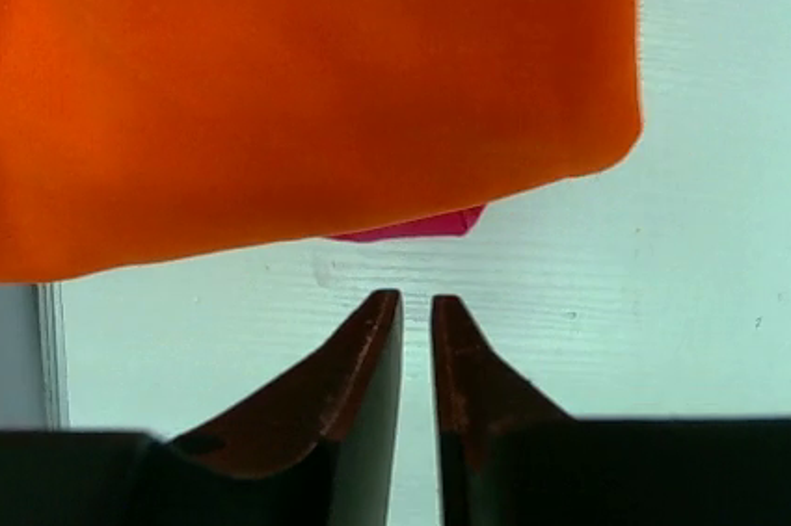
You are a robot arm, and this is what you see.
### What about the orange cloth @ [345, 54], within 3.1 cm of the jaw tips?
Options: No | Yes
No

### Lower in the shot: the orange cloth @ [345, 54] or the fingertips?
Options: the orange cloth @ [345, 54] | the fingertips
the fingertips

